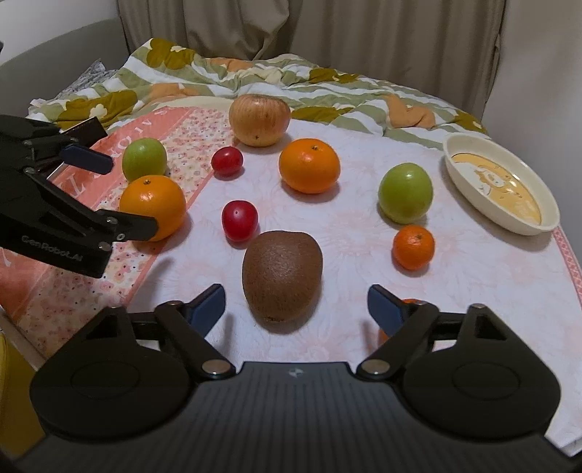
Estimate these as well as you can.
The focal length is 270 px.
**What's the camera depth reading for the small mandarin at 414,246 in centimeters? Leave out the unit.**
19.3

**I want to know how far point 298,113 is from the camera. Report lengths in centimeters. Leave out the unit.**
75.4

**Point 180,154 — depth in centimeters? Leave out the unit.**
29.9

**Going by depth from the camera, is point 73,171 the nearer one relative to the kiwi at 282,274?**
nope

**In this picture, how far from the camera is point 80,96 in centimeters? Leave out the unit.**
70.4

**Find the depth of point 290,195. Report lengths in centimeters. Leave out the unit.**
25.7

